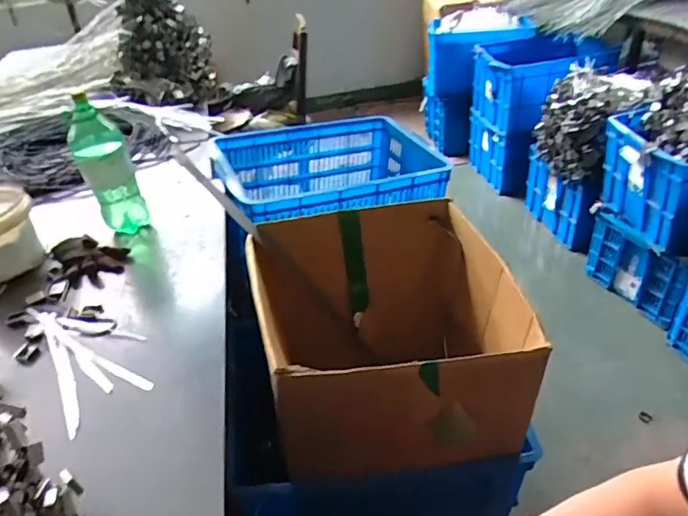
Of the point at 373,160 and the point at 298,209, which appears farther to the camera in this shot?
the point at 373,160

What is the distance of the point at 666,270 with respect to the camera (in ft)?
6.16

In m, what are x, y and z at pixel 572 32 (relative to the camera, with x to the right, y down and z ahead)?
(1.110, -1.096, 2.543)

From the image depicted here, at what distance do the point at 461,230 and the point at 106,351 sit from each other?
2.621 ft

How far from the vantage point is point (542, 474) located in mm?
1521

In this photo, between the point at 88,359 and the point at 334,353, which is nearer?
the point at 88,359

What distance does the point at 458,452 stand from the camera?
986 millimetres

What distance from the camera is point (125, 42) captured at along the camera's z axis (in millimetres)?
2184

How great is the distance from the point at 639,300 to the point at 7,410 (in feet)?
6.87

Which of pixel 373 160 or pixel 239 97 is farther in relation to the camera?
pixel 239 97

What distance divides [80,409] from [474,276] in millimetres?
926

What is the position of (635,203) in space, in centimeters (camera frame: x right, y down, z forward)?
(108.0, -20.3, 193.9)

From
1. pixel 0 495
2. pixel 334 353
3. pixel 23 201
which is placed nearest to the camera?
pixel 0 495

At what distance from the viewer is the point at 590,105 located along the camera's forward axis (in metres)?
2.17

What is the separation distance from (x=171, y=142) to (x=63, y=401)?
106.7 centimetres

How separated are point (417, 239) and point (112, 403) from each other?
0.74 metres

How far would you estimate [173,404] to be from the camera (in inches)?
32.91

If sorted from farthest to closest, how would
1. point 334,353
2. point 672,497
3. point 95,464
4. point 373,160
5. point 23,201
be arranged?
point 373,160
point 334,353
point 23,201
point 95,464
point 672,497

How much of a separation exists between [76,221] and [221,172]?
1.370 feet

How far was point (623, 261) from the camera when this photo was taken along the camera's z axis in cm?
207.6

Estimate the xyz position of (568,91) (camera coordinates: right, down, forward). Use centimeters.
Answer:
(96.4, -71.5, 224.6)

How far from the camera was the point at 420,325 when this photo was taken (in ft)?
4.60

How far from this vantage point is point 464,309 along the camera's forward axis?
4.529 ft
